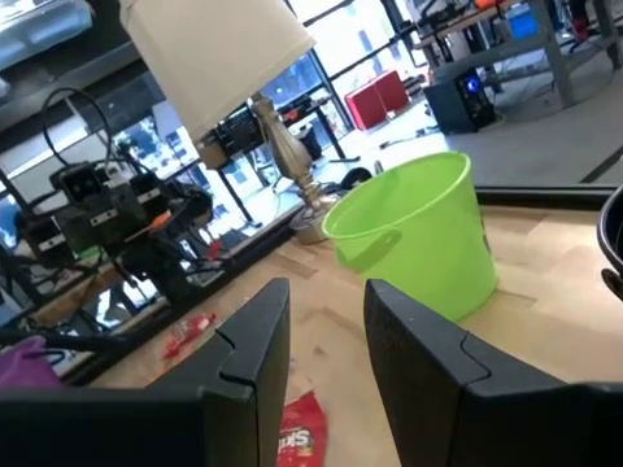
**Question:** Work out which of the spot at pixel (x=207, y=96) and the spot at pixel (x=471, y=130) is closer to the camera. Tell me briefly.
**Answer:** The spot at pixel (x=207, y=96) sits closer.

**Question:** Work out which of the spot at pixel (x=261, y=295) and the spot at pixel (x=155, y=145) is closer to the camera. Tell me briefly.
**Answer:** The spot at pixel (x=261, y=295) sits closer.

**Question:** Work out which of the spot at pixel (x=131, y=108) and the spot at pixel (x=613, y=143) is closer to the camera. Tell me briefly.
**Answer:** The spot at pixel (x=613, y=143) sits closer.

**Question:** At what distance from the camera does the spot at pixel (x=373, y=55) appear? Tell me briefly.
**Answer:** 3.78 m from the camera.

**Question:** I need the actual distance from the spot at pixel (x=471, y=130) to the spot at pixel (x=131, y=108), not the on-screen one. Tell me briefly.
**Answer:** roughly 2.78 m

**Question:** Judging from the image, how far is the spot at pixel (x=613, y=143) from the spot at pixel (x=261, y=295)? Tell me briefly.
**Answer:** Somewhere around 2.62 m.

